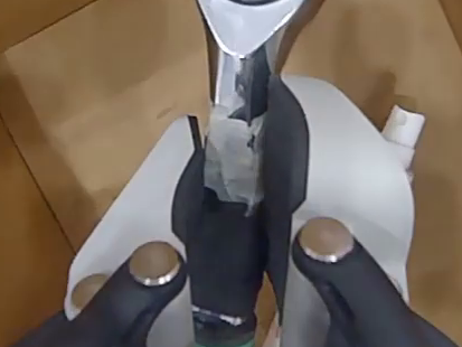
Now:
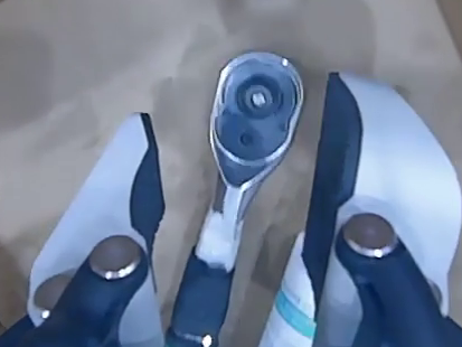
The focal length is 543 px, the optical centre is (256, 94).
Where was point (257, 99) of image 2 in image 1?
moved
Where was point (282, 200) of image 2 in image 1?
hidden
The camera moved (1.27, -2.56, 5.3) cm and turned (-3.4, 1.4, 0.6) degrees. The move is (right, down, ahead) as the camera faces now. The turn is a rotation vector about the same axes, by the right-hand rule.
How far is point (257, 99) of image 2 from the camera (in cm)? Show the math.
In image 1: it moved, so can't triangulate
Depth by eye ~ 18.1 cm
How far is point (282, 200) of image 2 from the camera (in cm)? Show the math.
In image 1: hidden, so can't triangulate
Depth by eye ~ 21.2 cm
